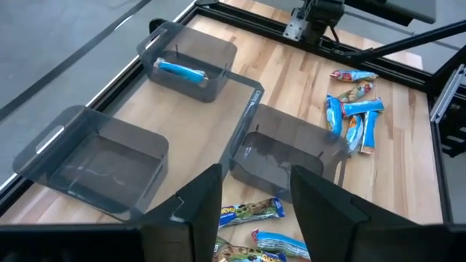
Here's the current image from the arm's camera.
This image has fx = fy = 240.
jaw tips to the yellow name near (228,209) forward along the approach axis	23 cm.
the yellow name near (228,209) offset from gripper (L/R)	Left by 2 cm.
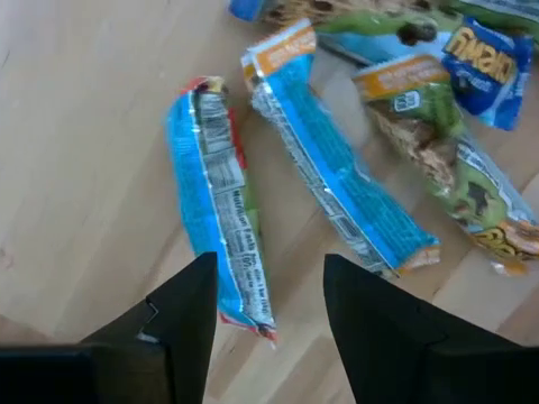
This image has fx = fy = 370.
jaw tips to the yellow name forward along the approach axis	6 cm.
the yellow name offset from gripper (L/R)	Right by 9 cm.
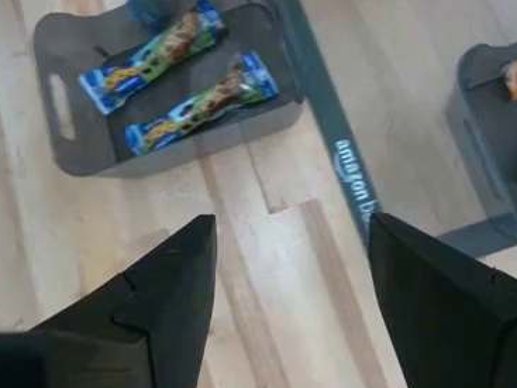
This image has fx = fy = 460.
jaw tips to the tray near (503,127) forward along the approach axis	24 cm.
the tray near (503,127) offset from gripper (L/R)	Right by 18 cm.
